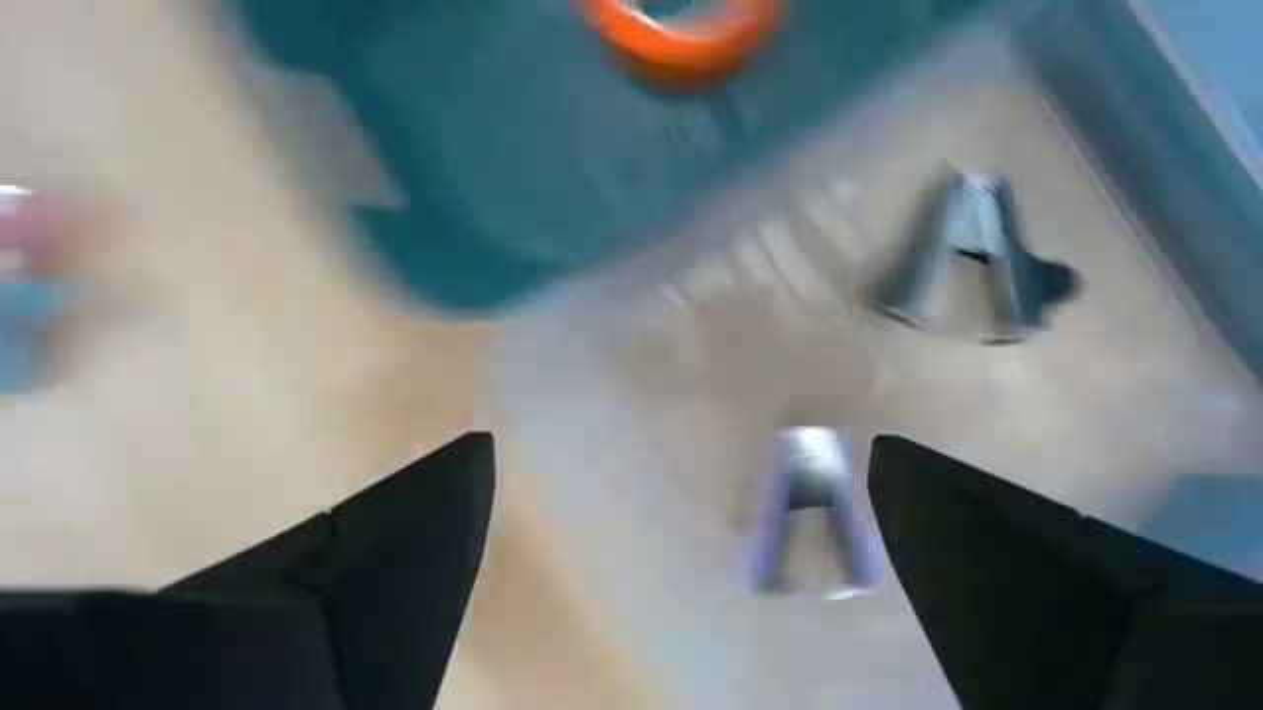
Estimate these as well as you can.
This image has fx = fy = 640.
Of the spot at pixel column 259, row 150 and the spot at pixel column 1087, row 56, the spot at pixel column 1087, row 56 is higher.
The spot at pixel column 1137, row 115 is 3 centimeters above the table.
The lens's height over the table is 23 centimeters.
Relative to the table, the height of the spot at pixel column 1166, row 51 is 5 centimeters.
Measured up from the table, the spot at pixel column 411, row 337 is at 0 centimeters.
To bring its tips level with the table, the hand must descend 13 centimeters.
